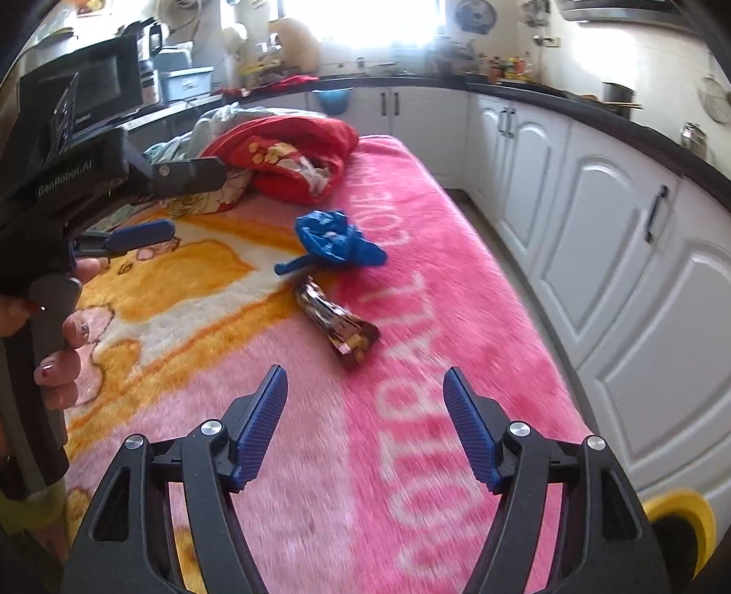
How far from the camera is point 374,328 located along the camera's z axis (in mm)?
179

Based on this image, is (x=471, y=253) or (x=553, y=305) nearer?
(x=471, y=253)

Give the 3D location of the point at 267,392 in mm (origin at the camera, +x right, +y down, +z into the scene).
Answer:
(-36, 35, 98)

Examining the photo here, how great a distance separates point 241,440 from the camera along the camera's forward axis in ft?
0.235

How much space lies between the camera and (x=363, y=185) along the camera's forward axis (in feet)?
1.217

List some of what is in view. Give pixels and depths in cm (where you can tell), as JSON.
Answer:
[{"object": "blue wrapper", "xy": [336, 244], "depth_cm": 22.5}, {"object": "snack wrapper", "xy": [338, 320], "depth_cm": 17.9}, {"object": "bin", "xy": [680, 520]}]

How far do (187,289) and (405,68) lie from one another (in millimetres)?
1955

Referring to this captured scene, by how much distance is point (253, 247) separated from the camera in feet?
0.878

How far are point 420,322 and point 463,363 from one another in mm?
42

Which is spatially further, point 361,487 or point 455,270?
point 455,270

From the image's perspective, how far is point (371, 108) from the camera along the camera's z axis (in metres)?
1.208

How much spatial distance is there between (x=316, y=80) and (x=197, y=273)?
1357mm

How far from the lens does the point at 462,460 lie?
0.404ft

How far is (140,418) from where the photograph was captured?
0.135 meters

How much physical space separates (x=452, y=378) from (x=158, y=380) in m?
0.191

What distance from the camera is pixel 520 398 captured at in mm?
145

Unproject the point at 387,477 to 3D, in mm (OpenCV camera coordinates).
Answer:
(11, 88, 120)

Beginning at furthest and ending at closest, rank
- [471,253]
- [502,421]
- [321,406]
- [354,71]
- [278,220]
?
1. [354,71]
2. [278,220]
3. [471,253]
4. [321,406]
5. [502,421]
